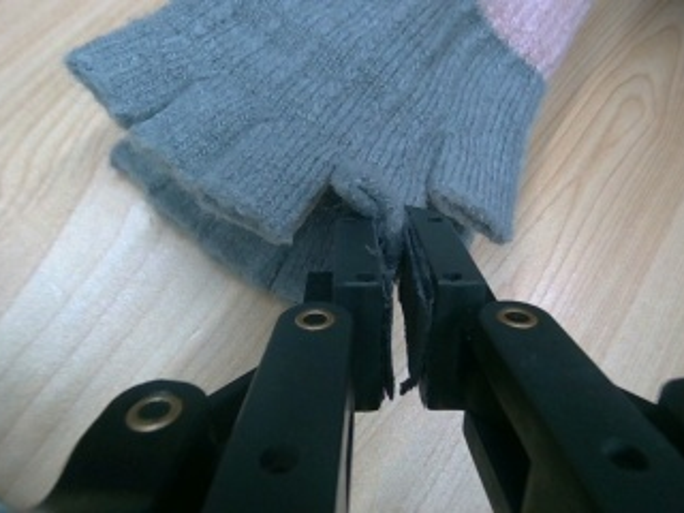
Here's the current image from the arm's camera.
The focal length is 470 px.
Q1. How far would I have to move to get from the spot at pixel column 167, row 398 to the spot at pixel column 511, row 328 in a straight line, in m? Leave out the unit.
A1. 0.052

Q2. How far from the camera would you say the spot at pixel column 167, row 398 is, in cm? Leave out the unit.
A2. 6.4

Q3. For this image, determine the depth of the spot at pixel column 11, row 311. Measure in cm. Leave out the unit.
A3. 13.9

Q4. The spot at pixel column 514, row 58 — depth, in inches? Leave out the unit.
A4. 6.3

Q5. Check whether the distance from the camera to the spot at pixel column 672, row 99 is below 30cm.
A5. yes

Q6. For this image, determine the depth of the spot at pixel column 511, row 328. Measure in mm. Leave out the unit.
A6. 72

